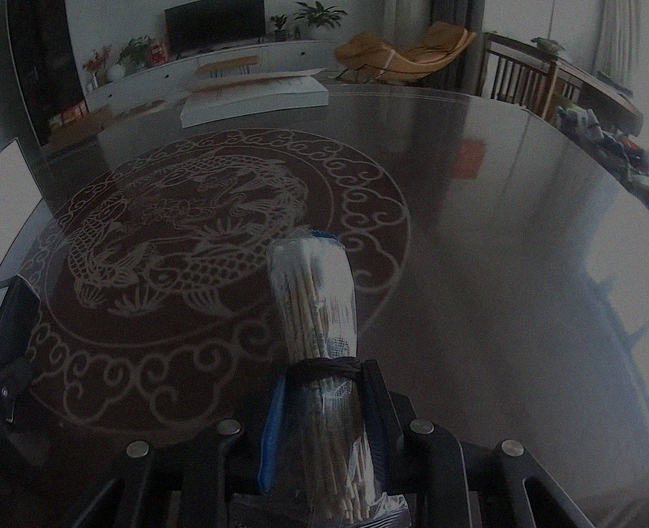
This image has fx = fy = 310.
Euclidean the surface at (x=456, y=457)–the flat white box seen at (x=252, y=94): 455 mm
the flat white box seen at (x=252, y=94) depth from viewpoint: 382 mm
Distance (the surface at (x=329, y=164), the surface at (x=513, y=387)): 234 mm
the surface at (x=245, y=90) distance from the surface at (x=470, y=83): 2257 mm
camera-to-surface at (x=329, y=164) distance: 275 mm
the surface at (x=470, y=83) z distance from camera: 1876 mm
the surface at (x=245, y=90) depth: 397 mm
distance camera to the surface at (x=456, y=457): 59 mm
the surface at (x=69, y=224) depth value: 235 mm
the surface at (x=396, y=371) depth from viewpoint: 141 mm
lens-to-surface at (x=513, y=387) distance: 131 mm
